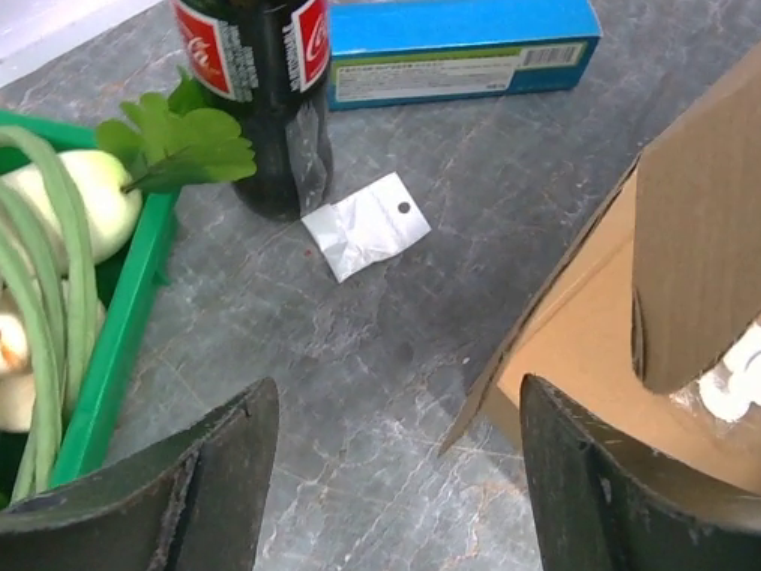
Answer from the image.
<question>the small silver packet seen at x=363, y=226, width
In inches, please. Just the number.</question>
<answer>2.7</answer>
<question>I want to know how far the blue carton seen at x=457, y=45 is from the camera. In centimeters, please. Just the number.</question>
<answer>36.3</answer>
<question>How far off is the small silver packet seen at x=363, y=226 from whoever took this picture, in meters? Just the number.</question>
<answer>0.370</answer>
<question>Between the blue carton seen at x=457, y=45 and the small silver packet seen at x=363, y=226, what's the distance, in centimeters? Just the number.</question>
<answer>12.5</answer>
